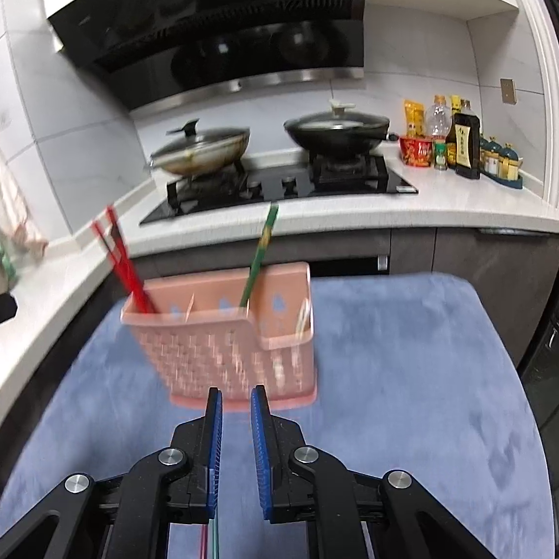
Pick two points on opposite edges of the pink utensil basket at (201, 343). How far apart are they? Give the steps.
True size ≈ 16.0 cm
Edges: (213, 271), (226, 408)
Apparent size = sqrt((226 - 213)^2 + (408 - 271)^2) = 138 px
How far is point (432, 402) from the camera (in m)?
0.29
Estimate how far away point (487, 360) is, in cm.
30.0
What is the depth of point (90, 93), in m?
0.74
